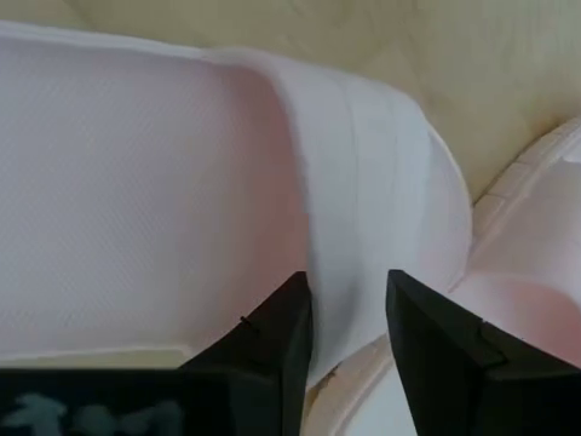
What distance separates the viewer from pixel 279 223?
0.515ft

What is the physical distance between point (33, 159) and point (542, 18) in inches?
9.56

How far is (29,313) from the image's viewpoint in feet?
0.473

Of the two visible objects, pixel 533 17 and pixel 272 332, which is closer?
pixel 272 332

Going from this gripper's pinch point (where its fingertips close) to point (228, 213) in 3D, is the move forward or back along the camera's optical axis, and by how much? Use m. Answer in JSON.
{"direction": "forward", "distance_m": 0.047}

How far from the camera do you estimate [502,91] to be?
20.3 cm

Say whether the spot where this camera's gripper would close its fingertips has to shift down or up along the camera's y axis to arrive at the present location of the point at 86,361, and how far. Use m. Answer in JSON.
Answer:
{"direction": "down", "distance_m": 0.038}

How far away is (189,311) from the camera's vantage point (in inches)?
6.48

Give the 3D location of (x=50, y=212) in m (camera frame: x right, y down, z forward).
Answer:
(-0.082, -0.002, 0.138)

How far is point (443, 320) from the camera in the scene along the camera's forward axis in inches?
2.85

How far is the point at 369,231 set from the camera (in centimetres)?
12.6

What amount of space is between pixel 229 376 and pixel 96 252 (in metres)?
0.129

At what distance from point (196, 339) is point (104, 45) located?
11.8 centimetres

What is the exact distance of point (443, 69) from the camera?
7.30 inches

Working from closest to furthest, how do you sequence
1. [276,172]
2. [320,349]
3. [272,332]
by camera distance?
[272,332]
[320,349]
[276,172]

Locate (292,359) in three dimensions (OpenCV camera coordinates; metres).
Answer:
(0.000, 0.024, 0.066)

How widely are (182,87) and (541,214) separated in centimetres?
17.8

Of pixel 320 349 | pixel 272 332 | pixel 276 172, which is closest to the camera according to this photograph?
pixel 272 332

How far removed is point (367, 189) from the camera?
0.402ft

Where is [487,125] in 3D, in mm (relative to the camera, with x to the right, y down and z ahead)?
(106, -50, 205)

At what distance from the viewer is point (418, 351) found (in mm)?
80

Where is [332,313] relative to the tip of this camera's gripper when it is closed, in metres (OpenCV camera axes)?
(-0.003, 0.010, 0.010)

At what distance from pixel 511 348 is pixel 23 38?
15.1cm

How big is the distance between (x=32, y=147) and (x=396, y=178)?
0.120m

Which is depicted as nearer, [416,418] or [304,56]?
[416,418]

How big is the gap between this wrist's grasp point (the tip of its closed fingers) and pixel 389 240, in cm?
3.2
